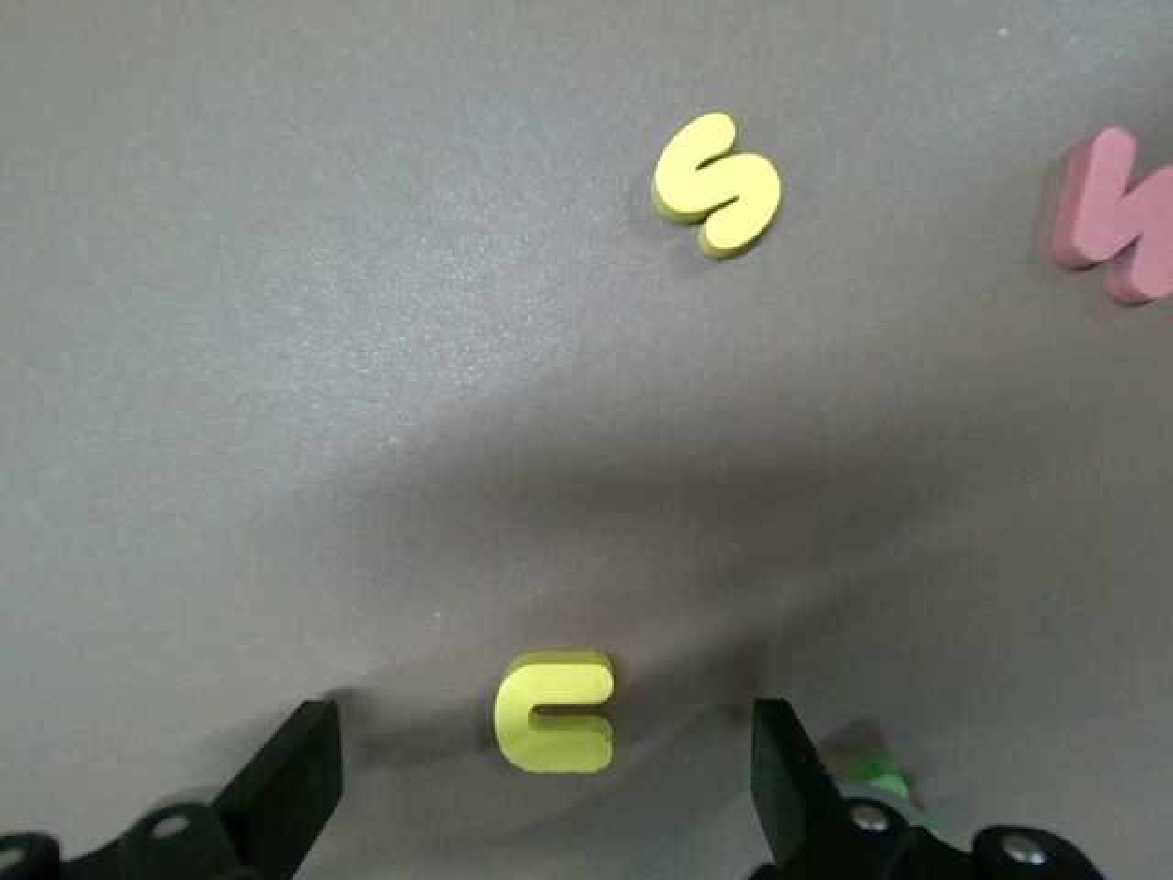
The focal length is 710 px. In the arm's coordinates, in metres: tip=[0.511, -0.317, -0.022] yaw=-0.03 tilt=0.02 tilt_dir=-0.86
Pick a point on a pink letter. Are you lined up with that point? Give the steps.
Pink letter: at (1118, 224)
Going straight down, the gripper lands at: (547, 716)
Error right in the image ≈ 0.115 m
Error up in the image ≈ 0.106 m
Image right, in the arm's axes = (cos(yaw), sin(yaw)) = (cos(-0.03), sin(-0.03)) = (1.000, -0.030)
Image up, in the arm's axes = (-sin(yaw), cos(yaw)) = (0.030, 1.000)
Move = error right · image right + error up · image up = 0.115 · (1.000, -0.030) + 0.106 · (0.030, 1.000) = (0.118, 0.103) m
New position = tip + move = (0.511, -0.317) + (0.118, 0.103) = (0.629, -0.214) m
Length of the move = √(0.118² + 0.103²) = 0.157 m
Lined up (within 0.02 m)? 0.157 ≥ 0.02, so no
